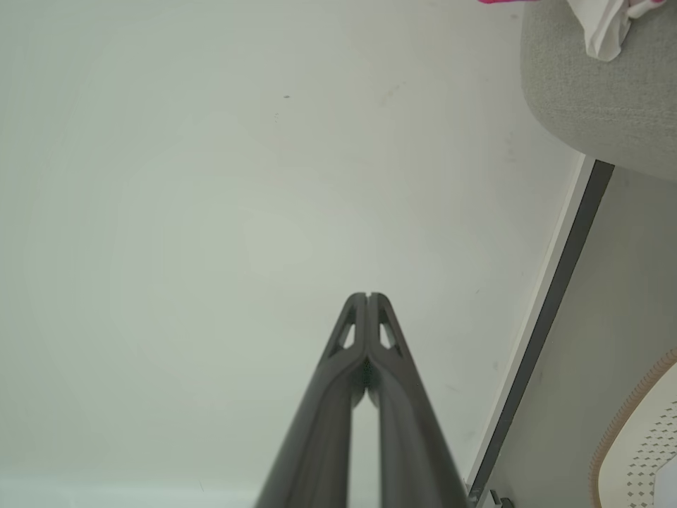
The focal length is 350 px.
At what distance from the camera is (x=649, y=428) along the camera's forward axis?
1.150 ft

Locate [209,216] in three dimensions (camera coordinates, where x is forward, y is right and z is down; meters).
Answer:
(0.665, -0.237, -0.068)

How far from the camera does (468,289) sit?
698 mm

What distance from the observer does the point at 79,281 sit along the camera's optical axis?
72.2 cm

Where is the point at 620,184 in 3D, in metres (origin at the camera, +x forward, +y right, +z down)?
(0.590, 0.518, -0.131)

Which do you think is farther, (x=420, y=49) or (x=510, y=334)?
(x=510, y=334)

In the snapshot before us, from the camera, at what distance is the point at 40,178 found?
64.8 centimetres

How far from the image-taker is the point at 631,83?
19.6 cm

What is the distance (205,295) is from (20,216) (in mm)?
354

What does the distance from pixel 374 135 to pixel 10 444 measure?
1.215m

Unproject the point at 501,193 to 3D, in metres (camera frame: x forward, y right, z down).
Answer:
(0.624, 0.302, -0.113)

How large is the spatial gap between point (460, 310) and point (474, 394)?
254 mm

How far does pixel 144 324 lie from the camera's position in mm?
756

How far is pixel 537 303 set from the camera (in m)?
0.702

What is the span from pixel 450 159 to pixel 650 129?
0.417m

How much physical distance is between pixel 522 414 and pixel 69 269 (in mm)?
1082

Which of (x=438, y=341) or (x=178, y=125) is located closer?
(x=178, y=125)

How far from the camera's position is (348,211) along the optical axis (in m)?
0.650

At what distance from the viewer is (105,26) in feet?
1.832

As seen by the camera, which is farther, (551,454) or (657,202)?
(551,454)

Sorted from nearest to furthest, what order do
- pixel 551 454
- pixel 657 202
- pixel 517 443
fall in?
pixel 657 202, pixel 551 454, pixel 517 443

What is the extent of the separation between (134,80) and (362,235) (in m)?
0.443

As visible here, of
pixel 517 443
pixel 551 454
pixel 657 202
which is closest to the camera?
pixel 657 202
